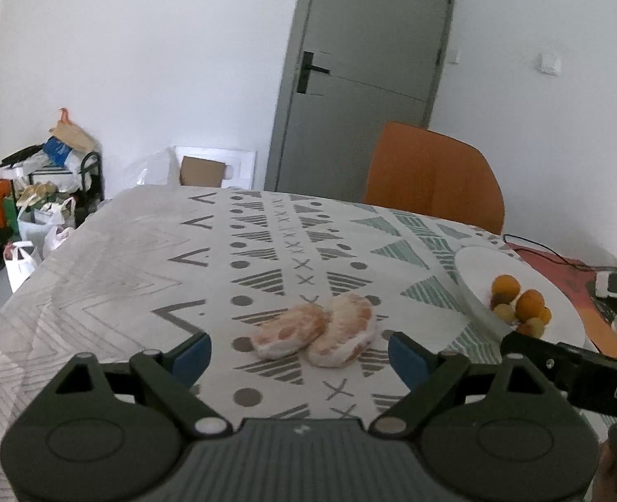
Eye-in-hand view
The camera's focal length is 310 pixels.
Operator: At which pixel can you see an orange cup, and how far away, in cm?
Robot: I don't see the orange cup anywhere in the frame.
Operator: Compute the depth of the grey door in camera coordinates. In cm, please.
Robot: 147.8 centimeters from the camera.
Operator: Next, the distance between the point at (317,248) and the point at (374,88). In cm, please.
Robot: approx 149.7 centimeters
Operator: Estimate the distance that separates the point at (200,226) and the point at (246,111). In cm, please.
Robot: Estimated: 134.6 centimeters.
